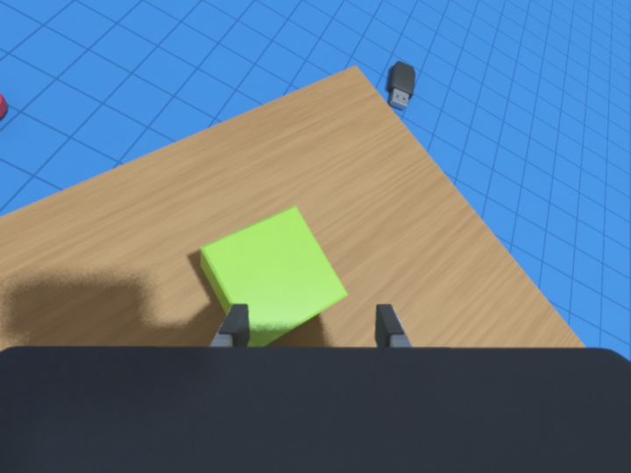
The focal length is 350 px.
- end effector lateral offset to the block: 0.7 inches left
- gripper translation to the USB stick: 2.5 inches right, 4.4 inches up, 5.8 inches forward
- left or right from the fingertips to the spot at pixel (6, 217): left
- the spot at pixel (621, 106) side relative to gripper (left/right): right
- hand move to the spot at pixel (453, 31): 4.7 inches right, 6.5 inches up, 8.5 inches forward
